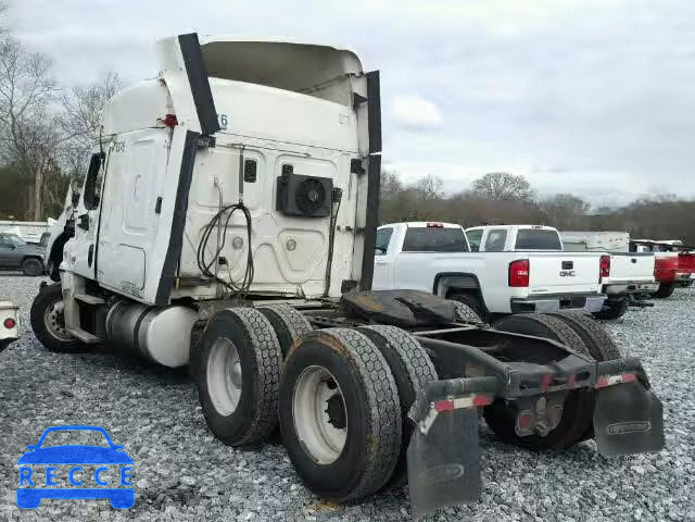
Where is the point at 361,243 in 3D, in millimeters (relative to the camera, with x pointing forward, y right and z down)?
(7113, 147, -194)

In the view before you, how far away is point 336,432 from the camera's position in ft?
13.2

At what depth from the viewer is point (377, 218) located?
703 centimetres

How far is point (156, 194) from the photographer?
598 cm

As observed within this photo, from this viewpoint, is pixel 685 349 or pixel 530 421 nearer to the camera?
pixel 530 421

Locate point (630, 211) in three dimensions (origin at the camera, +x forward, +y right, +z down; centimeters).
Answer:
(3048, 1314, -230)

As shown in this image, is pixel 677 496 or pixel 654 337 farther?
pixel 654 337

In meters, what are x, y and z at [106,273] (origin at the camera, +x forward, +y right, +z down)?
(6.78, -2.49, 0.13)

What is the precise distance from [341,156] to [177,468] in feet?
12.0

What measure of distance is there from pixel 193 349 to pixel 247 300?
107 cm

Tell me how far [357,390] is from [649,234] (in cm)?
3039

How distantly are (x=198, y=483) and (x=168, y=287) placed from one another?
2.18 metres

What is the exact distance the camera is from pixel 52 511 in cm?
361

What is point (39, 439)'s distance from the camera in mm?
4766

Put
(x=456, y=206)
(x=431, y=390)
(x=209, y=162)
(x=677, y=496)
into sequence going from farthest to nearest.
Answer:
1. (x=456, y=206)
2. (x=209, y=162)
3. (x=677, y=496)
4. (x=431, y=390)

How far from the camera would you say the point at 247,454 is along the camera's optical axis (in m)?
4.58

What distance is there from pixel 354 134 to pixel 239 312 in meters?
2.82

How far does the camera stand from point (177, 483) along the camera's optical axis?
13.2 ft

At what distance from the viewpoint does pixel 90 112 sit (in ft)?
154

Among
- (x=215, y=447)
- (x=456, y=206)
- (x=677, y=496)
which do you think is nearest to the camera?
(x=677, y=496)

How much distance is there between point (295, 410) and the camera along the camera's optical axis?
13.3 ft

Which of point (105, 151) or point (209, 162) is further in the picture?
point (105, 151)

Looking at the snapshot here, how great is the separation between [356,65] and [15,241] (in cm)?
2073
